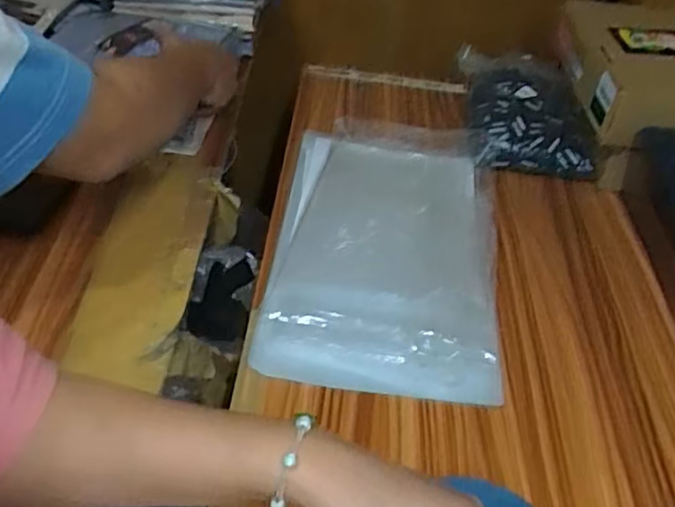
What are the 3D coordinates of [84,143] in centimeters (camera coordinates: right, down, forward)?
(-19.8, -8.6, 51.4)

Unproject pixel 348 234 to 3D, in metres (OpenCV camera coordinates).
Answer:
(0.012, -0.021, 0.717)

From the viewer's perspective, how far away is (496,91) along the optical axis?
93.5 centimetres

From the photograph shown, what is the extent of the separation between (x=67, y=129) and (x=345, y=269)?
0.299 m

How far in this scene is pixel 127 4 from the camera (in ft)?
3.244

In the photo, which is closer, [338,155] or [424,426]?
[424,426]

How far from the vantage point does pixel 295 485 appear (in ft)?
1.046

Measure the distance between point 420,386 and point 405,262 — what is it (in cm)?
13.9

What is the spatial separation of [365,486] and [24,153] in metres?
0.330

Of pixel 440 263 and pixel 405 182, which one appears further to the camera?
pixel 405 182

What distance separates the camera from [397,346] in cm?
61.0

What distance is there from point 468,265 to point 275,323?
0.216 metres

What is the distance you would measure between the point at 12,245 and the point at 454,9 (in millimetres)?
1145

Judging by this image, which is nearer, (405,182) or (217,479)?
(217,479)

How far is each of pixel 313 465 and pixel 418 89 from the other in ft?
2.570

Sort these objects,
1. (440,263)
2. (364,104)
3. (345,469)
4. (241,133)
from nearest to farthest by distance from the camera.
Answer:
1. (345,469)
2. (440,263)
3. (364,104)
4. (241,133)

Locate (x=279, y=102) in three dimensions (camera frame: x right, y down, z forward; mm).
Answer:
(-96, -252, 1092)

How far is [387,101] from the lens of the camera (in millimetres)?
1008

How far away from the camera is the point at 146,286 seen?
0.660 m

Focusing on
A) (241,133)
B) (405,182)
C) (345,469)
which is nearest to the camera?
(345,469)

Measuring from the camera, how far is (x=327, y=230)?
2.379 ft

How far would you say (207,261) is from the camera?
0.782 metres

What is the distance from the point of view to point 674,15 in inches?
41.67
